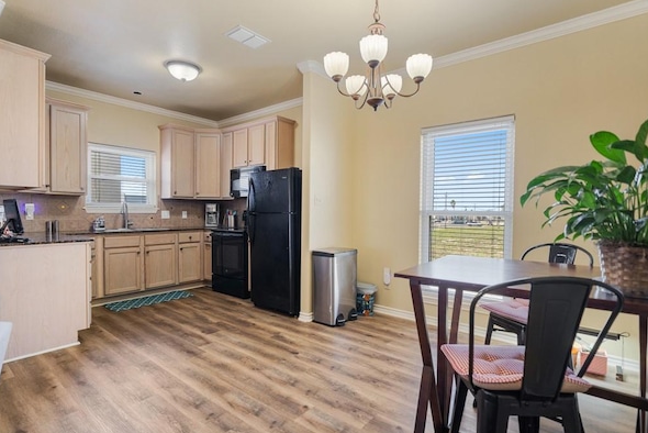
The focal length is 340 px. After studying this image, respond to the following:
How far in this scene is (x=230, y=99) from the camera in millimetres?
4700

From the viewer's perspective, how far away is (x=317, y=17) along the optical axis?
8.73 feet

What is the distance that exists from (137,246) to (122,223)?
591 millimetres

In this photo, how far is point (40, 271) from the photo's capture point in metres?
2.81

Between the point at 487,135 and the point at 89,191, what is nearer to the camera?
the point at 487,135

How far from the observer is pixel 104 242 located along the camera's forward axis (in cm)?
416

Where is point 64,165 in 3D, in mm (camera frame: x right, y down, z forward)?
(-2925, -576, 3890)

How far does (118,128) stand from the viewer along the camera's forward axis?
4.69m

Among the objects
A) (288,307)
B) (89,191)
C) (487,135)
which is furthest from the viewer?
(89,191)

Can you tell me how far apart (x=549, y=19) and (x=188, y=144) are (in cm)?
457

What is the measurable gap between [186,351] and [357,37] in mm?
3068

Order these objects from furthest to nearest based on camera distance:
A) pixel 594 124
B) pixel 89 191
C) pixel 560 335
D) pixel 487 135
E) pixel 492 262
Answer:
pixel 89 191
pixel 487 135
pixel 594 124
pixel 492 262
pixel 560 335

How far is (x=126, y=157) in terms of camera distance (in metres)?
4.85

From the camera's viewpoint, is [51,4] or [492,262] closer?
[492,262]

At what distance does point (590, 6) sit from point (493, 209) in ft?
5.53

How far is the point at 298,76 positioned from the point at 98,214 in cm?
320

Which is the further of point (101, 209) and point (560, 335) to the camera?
point (101, 209)

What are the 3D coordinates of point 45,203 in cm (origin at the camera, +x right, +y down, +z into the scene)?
(-330, -15, 411)

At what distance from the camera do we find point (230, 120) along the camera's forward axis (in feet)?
18.6

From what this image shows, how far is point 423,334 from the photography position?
4.97 feet

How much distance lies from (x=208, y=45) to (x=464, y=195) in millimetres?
2819

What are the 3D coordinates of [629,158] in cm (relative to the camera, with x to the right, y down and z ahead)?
(228, -43, 244)

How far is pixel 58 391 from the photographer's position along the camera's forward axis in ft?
7.26
